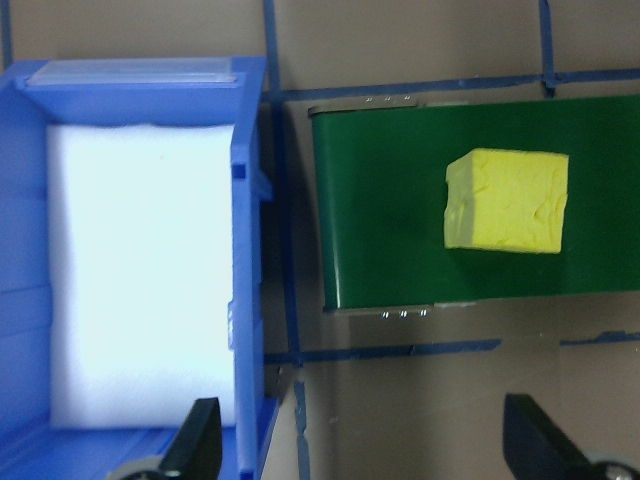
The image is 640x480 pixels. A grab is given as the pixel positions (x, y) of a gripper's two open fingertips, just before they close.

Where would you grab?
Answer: [[497, 264], [502, 145]]

